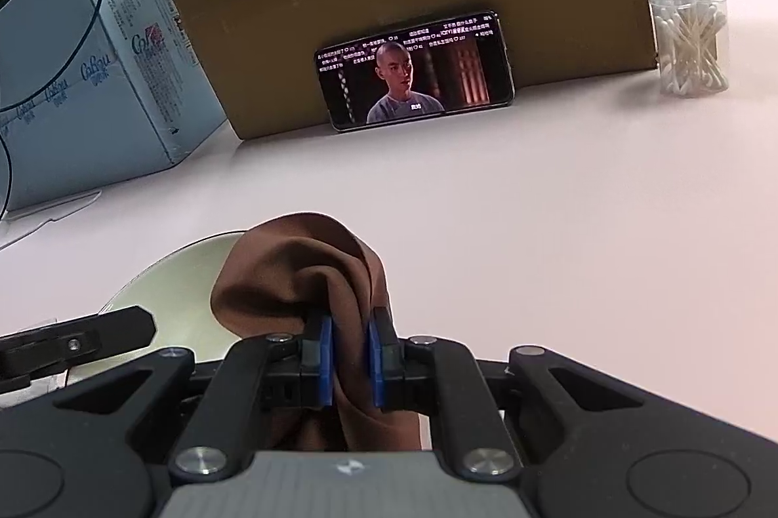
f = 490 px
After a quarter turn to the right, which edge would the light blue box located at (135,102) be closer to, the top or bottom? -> top
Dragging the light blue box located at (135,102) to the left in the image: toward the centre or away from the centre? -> away from the centre
